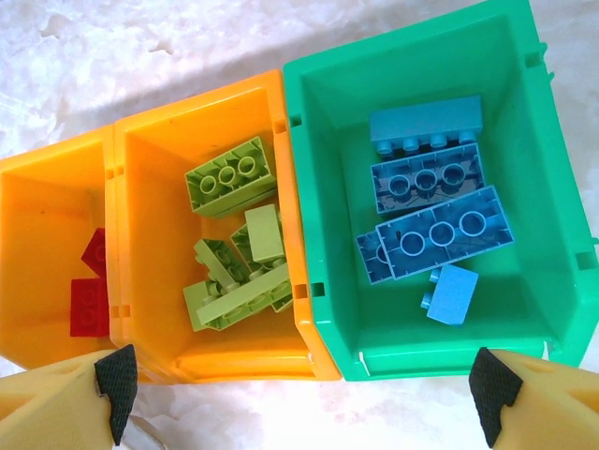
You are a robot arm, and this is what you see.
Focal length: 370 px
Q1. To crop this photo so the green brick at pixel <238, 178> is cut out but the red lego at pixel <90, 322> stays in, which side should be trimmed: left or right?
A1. right

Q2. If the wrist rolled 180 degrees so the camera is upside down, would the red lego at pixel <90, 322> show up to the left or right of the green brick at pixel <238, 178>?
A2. right

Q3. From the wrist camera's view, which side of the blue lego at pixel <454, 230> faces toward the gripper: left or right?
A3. left

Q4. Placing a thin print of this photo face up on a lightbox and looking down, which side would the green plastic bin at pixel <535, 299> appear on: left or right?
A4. right

